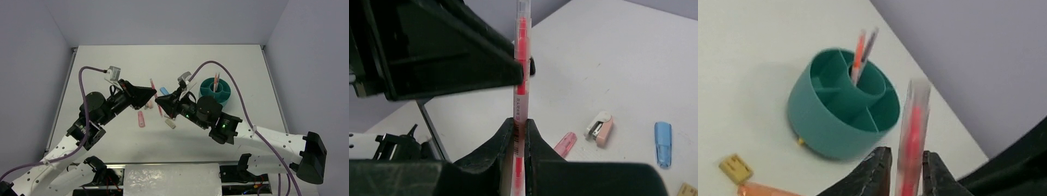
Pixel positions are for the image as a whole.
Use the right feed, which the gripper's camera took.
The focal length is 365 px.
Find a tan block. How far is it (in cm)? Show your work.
Location: (735, 167)
Opposite edges: (725, 158), (747, 180)
Size in the image = sqrt((747 - 725)^2 + (180 - 158)^2) = 31 px
Real size: about 3.6 cm
Distance = focal length * real size / size in the image = 365 * 3.6 / 31 = 42.4 cm
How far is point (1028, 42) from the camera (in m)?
0.737
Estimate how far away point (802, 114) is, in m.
0.477
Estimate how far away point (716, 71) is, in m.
0.492
